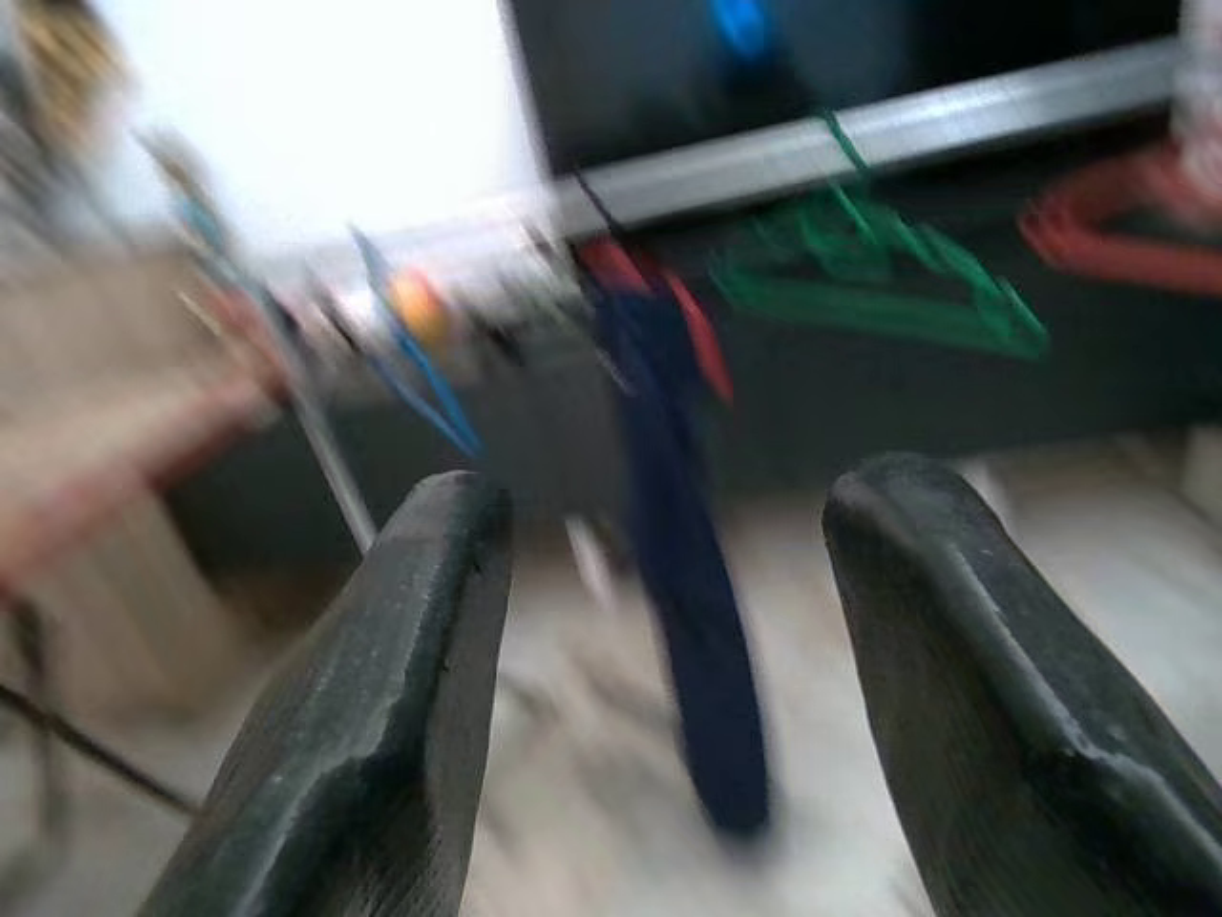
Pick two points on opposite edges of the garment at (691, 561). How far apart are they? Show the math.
Real size ≈ 9.4 cm
Endpoints: (640, 570), (721, 556)
Size in pixels = √((721 - 640)² + (570 - 556)²) = 82 px
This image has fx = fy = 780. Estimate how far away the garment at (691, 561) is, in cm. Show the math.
Distance from the camera = focal length · real size / size in pixels = 780 · 9.4 / 82 = 89.4 cm
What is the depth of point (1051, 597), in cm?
7.4
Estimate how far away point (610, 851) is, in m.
0.984
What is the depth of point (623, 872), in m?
0.956
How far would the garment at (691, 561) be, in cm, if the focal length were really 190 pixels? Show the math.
Distance from the camera = focal length · real size / size in pixels = 190 · 9.4 / 82 = 21.8 cm
